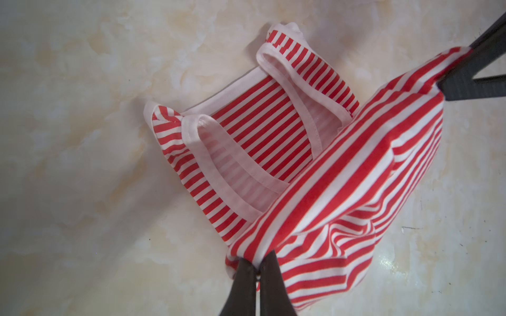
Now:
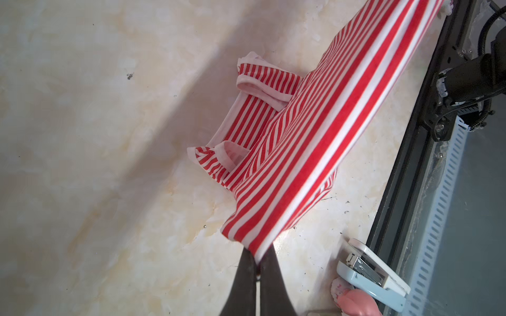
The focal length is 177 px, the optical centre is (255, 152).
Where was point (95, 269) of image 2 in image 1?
out of view
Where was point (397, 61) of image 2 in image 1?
moved
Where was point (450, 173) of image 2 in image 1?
out of view
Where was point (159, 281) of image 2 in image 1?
out of view
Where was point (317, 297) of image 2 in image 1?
out of view
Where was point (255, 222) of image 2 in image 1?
moved
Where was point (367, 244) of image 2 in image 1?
out of view
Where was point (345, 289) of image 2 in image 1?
out of view
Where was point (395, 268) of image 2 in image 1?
out of view
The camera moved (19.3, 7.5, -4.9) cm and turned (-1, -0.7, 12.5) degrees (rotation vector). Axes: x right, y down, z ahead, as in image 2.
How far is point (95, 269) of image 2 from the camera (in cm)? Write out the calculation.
Same point in image 1: out of view, so can't triangulate
Estimated depth: about 20.0 cm
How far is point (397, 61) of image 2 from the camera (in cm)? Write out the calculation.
Same point in image 1: it moved, so can't triangulate
Estimated depth: about 7.2 cm
